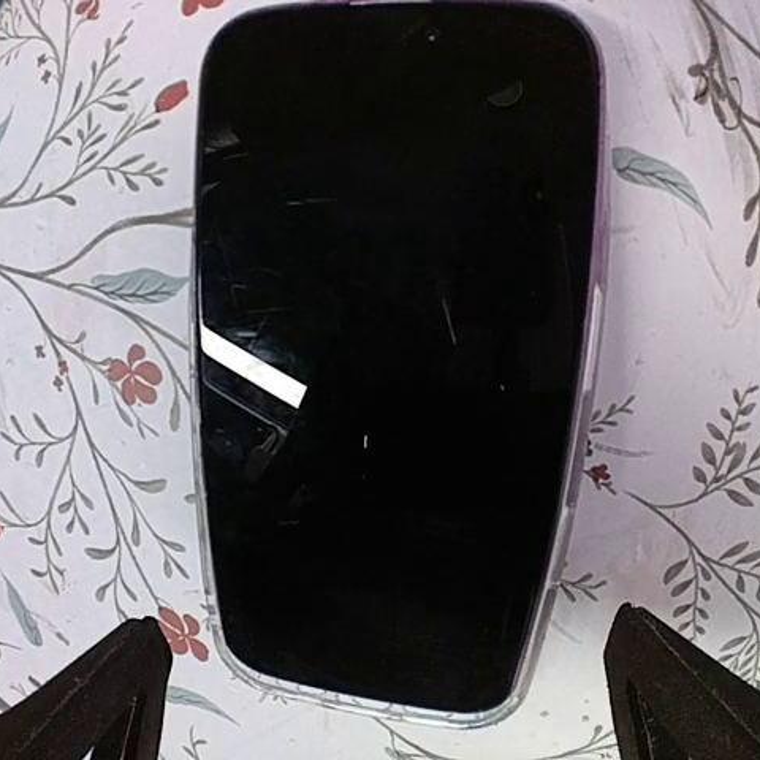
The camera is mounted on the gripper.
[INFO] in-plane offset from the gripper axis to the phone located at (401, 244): 0 cm to the right, 7 cm up
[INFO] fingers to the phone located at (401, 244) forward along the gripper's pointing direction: 3 cm
